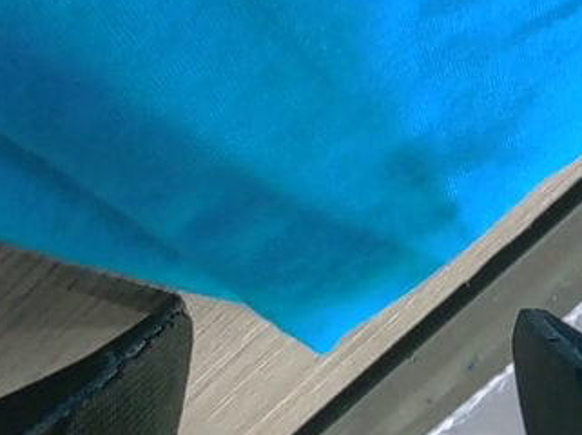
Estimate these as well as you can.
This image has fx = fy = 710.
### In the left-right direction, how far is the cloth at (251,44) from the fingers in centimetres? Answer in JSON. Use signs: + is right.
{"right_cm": -1.2}

